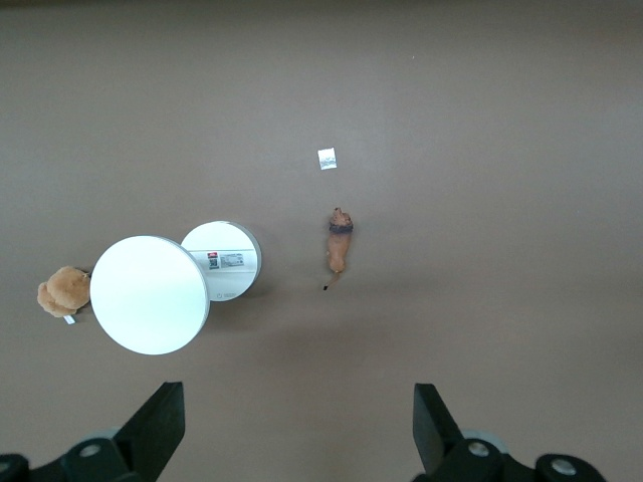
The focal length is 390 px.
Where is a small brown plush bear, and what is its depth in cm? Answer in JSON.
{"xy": [63, 293], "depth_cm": 57.3}
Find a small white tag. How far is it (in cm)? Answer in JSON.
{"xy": [327, 155], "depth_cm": 58.9}
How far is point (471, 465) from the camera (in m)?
0.097
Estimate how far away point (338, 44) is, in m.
0.571
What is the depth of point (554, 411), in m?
0.630
